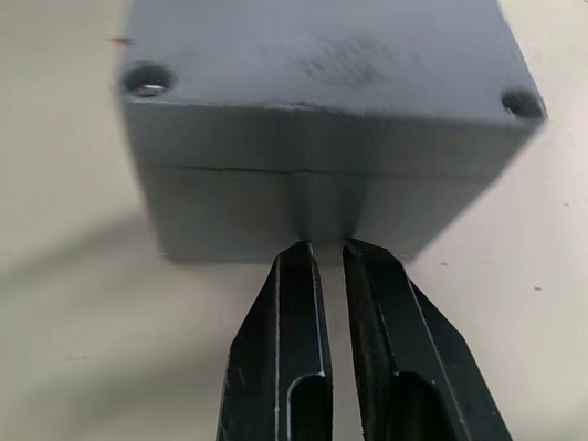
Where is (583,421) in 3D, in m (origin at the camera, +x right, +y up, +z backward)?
(0.072, -0.050, -0.105)

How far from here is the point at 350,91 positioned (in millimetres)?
67

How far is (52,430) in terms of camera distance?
0.289 ft

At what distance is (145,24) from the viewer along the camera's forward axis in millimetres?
70

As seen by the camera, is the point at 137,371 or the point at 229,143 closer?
the point at 229,143

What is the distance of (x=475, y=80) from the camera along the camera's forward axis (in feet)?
0.24

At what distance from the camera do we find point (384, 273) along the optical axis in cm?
8.2

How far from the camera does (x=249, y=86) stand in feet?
0.21

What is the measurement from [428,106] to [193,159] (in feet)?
0.12

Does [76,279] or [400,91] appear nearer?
[400,91]

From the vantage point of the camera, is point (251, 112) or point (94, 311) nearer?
point (251, 112)

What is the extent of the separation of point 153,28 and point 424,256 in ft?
0.27

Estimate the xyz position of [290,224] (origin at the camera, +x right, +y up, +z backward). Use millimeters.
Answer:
(-1, -1, -91)

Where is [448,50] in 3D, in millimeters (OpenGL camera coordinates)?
(27, 30, -77)

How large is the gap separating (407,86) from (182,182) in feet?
0.14

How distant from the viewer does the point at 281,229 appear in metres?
0.09

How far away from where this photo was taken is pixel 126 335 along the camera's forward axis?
0.10 m

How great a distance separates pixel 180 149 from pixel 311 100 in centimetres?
2.2

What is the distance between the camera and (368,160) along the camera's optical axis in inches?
2.90

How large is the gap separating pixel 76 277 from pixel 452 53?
0.314 ft

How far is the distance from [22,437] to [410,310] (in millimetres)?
83
